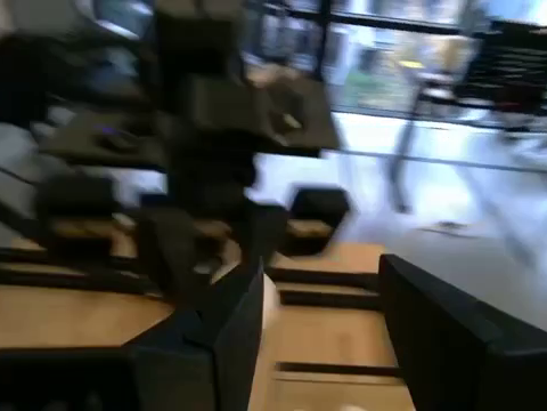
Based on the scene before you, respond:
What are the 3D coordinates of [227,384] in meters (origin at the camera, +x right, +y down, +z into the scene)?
(-0.008, 0.032, 0.067)

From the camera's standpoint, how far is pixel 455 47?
100.52 inches

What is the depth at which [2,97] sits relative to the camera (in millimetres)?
2083

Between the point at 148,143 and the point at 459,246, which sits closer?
the point at 148,143

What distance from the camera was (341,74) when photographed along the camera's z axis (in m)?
3.52

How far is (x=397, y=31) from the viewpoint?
10.271 feet

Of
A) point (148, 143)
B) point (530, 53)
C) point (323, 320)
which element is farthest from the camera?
point (530, 53)

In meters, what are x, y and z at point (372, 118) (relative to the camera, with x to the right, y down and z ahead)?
(1.023, -0.901, 3.756)

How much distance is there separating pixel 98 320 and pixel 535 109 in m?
2.41

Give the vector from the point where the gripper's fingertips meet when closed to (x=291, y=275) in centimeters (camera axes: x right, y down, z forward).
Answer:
(2.0, 12.0, 61.9)

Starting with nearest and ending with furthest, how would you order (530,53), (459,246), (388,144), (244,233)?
(244,233) < (530,53) < (459,246) < (388,144)

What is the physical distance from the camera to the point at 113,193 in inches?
8.07

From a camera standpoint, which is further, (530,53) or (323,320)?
(530,53)

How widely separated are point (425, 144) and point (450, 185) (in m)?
0.70

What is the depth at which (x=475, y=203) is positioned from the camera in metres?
2.62

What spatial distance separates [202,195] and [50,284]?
1.953 feet

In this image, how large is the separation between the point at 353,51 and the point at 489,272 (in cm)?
229.4

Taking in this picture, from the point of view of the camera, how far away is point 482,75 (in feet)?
6.30

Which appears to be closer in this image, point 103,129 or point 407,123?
point 103,129

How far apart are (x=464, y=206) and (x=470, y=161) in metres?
0.78

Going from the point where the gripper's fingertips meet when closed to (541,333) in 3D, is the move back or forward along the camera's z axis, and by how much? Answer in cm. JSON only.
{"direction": "back", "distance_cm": 4.9}

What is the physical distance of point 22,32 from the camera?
2103 mm

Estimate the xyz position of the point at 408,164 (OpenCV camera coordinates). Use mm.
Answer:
(1128, -337, 3011)

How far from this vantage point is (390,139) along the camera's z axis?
336.5 centimetres

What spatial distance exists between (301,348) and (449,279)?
5.505 ft

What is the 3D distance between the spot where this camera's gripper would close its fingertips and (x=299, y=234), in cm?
14.8

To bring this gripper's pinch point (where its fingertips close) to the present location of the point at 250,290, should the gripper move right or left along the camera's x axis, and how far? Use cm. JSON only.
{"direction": "left", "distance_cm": 2.1}
